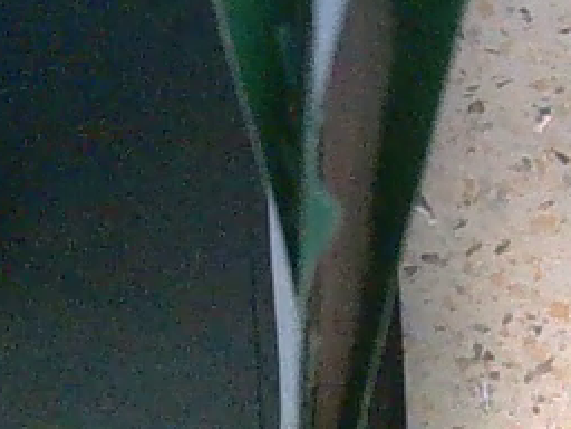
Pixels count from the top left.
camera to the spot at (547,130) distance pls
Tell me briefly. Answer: The distance from the camera to the spot at (547,130) is 15.5 cm.
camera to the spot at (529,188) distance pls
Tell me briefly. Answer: The distance from the camera to the spot at (529,188) is 15.9 cm.
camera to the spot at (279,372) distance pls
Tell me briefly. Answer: The distance from the camera to the spot at (279,372) is 18.8 cm.
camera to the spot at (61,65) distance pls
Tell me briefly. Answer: The distance from the camera to the spot at (61,65) is 19.8 cm.
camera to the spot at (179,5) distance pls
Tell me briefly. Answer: The distance from the camera to the spot at (179,5) is 18.2 cm.
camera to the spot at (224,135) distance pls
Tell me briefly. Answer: The distance from the camera to the spot at (224,135) is 18.3 cm.
